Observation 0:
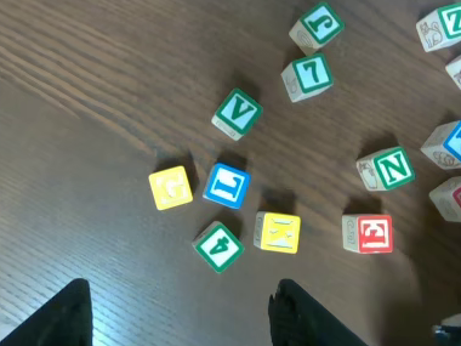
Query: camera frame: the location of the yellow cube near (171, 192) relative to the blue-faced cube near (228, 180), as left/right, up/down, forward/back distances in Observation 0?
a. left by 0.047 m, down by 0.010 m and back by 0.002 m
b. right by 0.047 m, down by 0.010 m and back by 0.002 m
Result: a
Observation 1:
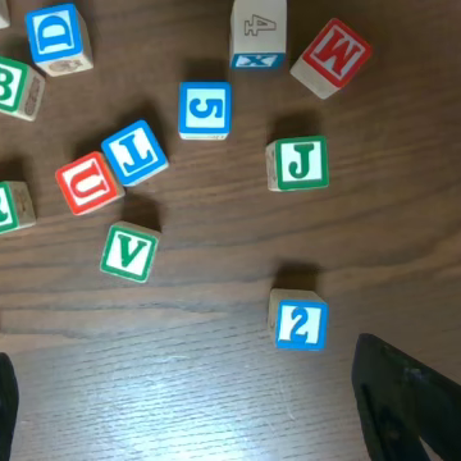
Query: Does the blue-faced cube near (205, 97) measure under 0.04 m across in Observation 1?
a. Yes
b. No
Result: a
